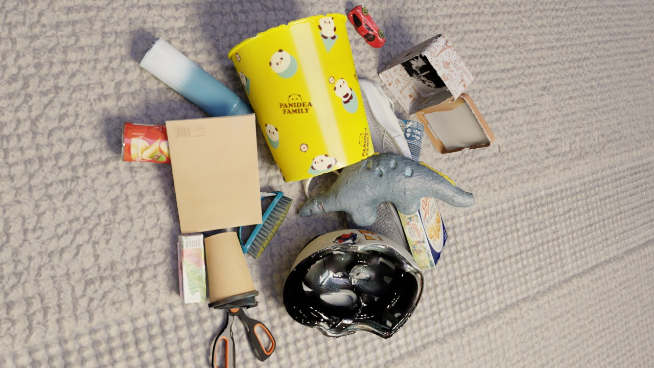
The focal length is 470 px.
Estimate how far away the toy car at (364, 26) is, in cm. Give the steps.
Opposite edges: (353, 8), (382, 47)
Physical size parallel to the image plane ≈ 10.9 cm
Size in pixels = √((382 − 353)² + (47 − 8)²) = 49 px
Depth = focal length × physical size ÷ size in pixels = 470 × 10.9 ÷ 49 = 104.6 cm
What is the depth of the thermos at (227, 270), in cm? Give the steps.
Opposite edges: (230, 231), (230, 308)
Physical size parallel to the image plane ≈ 14.3 cm
Size in pixels = 308 − 231 = 77 px
Depth = focal length × physical size ÷ size in pixels = 470 × 14.3 ÷ 77 = 87.3 cm
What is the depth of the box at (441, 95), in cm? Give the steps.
Opposite edges: (408, 49), (475, 149)
Physical size parallel to the image plane ≈ 27.1 cm
Size in pixels = √((475 − 408)² + (149 − 49)²) = 120 px
Depth = focal length × physical size ÷ size in pixels = 470 × 27.1 ÷ 120 = 106.1 cm
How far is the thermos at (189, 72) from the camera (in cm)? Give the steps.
Opposite edges: (151, 44), (249, 113)
Physical size parallel to the image plane ≈ 22.2 cm
Size in pixels = √((249 − 151)² + (113 − 44)²) = 120 px
Depth = focal length × physical size ÷ size in pixels = 470 × 22.2 ÷ 120 = 87.0 cm
